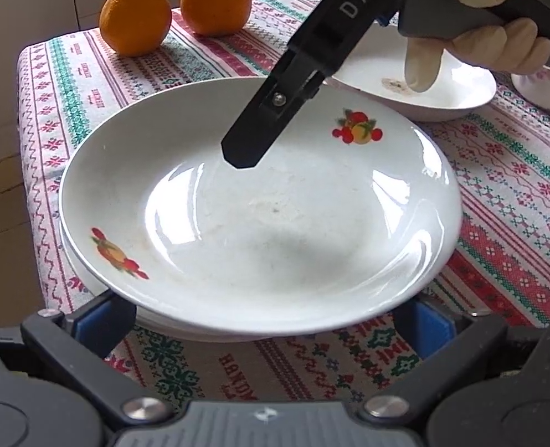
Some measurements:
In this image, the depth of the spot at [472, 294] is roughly 8.0 inches.
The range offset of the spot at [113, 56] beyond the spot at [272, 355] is 8.4 inches.
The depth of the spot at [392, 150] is 7.7 inches.
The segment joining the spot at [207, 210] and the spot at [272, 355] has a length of 2.8 inches.
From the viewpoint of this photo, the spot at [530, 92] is 13.7 inches away.
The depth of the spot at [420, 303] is 4.6 inches.
